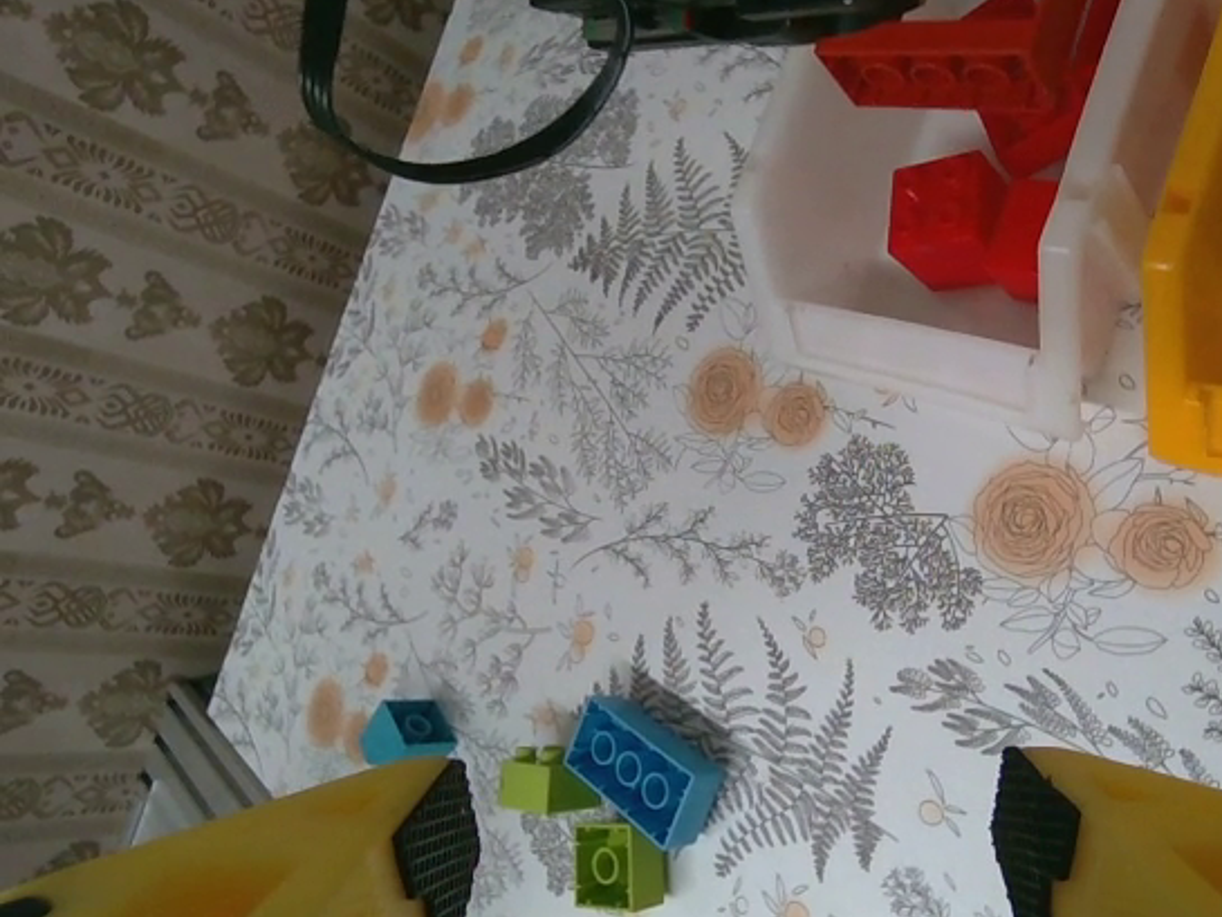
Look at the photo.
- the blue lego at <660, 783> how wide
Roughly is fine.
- Around 4 cm across.
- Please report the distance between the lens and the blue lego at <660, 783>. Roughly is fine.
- Maybe 34 cm.
